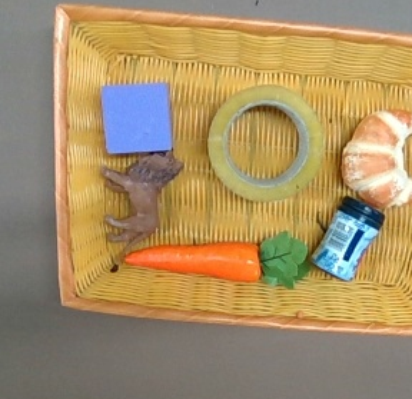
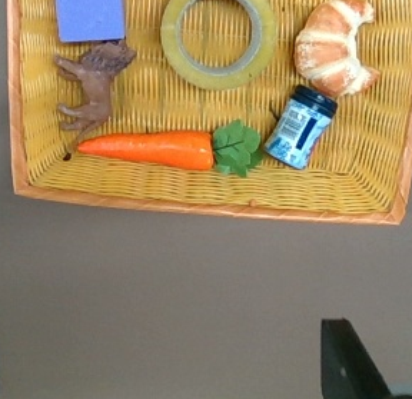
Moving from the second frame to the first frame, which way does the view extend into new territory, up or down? Up.
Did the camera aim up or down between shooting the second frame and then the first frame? Up.
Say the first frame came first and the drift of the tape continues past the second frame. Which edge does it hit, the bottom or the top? The top.
